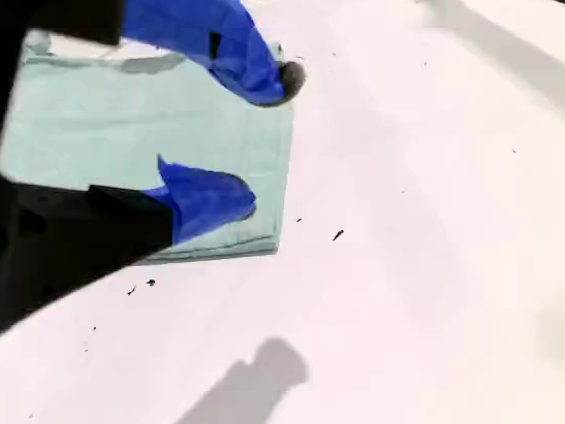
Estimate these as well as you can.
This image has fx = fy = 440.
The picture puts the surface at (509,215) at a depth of 15.2 cm.
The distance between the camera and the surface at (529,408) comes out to 10.2 cm.
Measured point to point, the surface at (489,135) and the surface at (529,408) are 13.0 cm apart.
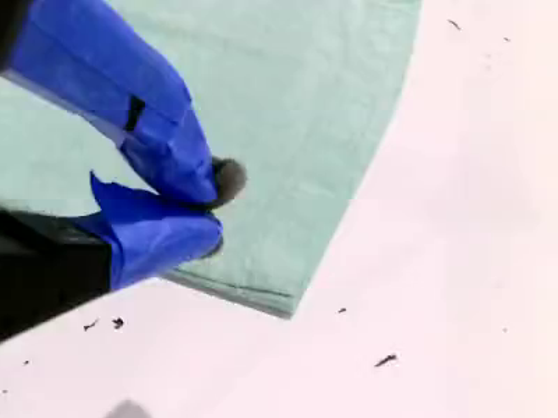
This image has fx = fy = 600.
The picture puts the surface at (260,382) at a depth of 13.5 cm.
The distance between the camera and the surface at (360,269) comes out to 16.4 cm.
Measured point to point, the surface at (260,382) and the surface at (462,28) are 21.2 cm apart.
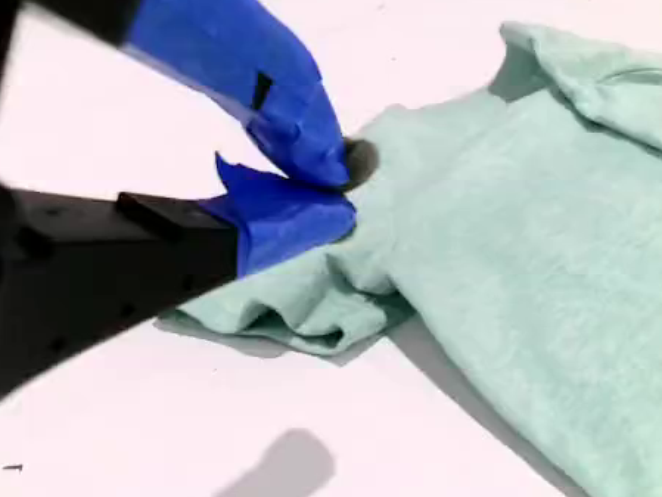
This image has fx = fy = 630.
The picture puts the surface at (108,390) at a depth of 16.7 cm.
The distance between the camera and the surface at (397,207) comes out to 19.7 cm.
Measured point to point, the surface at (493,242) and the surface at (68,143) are 23.8 cm apart.
